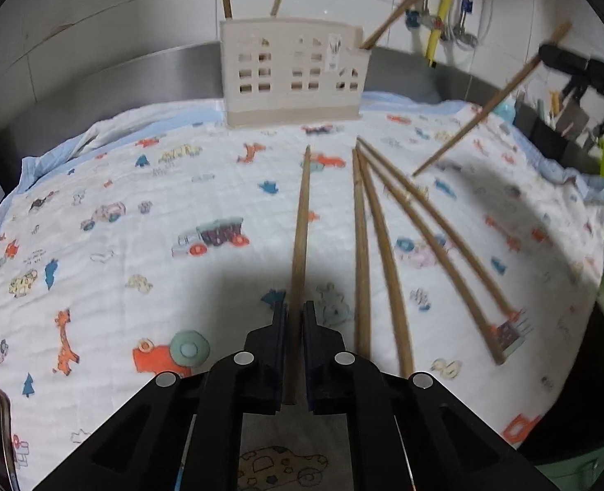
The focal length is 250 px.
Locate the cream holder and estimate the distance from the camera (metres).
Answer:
(292,77), 0.254 metres

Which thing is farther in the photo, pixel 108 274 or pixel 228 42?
pixel 228 42

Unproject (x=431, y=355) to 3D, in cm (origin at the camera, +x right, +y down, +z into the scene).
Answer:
(7.4, 6.3, 12.2)

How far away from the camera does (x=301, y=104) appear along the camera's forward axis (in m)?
0.285

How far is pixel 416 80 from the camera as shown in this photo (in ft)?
1.427

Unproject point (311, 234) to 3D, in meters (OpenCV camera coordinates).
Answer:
(0.007, -0.007, 0.175)

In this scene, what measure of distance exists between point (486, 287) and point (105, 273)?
27.8 centimetres

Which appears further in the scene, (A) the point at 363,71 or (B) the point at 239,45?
(A) the point at 363,71

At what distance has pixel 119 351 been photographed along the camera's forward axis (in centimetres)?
10.7

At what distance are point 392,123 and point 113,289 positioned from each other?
39.8 centimetres

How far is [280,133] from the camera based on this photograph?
0.279 m

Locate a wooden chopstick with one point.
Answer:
(302, 233)

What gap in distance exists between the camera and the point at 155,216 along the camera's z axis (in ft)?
0.584

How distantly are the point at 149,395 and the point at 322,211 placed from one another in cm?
16.6

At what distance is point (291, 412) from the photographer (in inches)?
3.97

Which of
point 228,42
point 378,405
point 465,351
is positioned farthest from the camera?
point 228,42

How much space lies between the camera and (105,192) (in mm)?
196

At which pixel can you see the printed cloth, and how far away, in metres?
(128, 241), 0.159 metres

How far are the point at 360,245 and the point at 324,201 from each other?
0.051m

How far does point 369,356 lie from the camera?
0.396 ft
